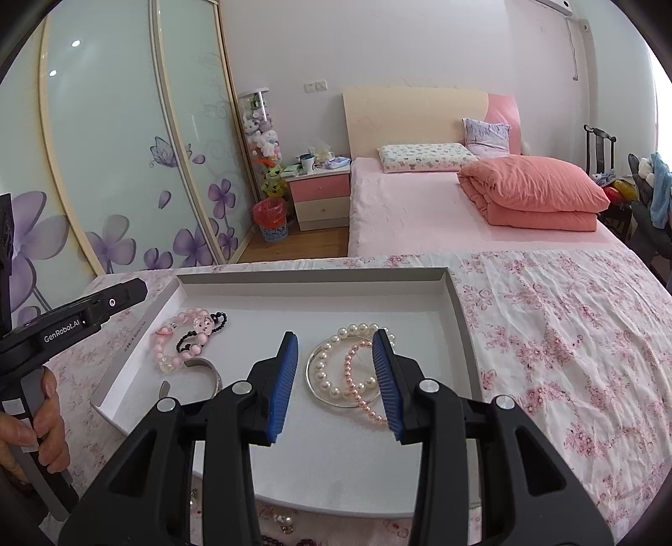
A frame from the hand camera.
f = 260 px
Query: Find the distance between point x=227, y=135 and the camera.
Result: 169.1 cm
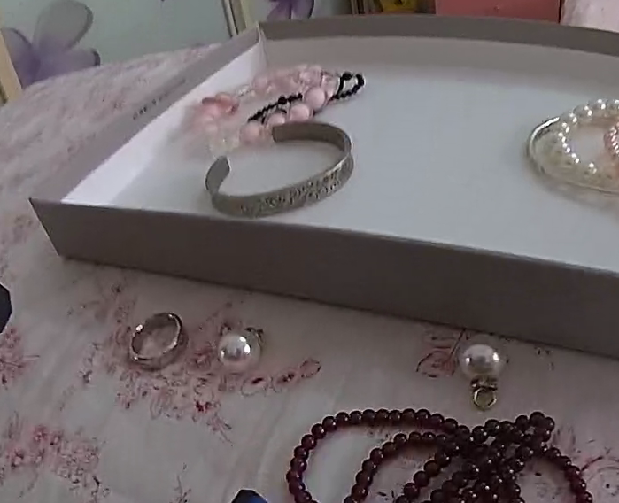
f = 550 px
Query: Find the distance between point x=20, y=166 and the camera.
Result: 37.9 cm
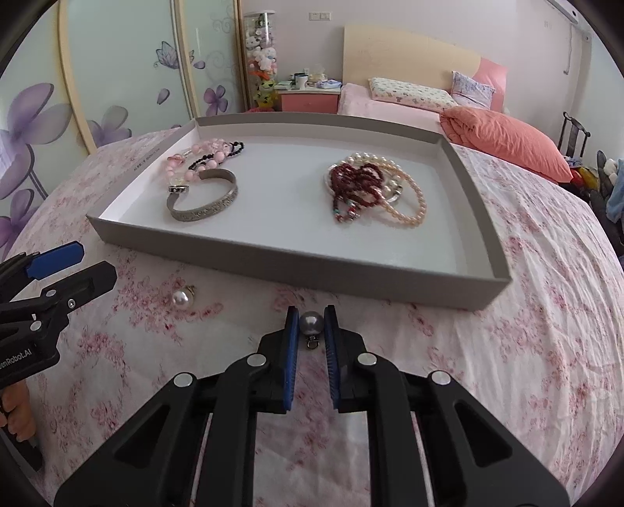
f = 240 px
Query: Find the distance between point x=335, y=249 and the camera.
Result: 16.1 cm
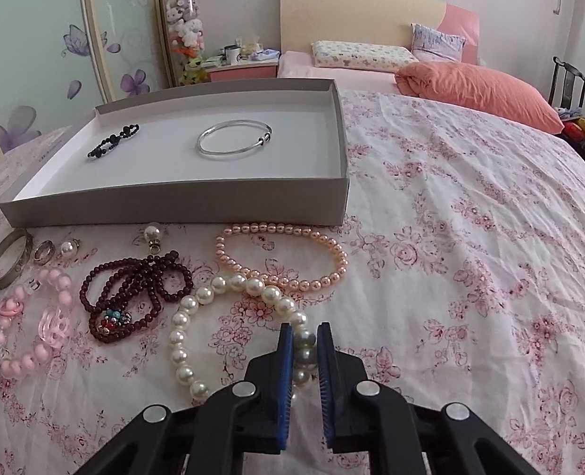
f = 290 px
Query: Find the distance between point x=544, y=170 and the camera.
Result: 23.8 cm
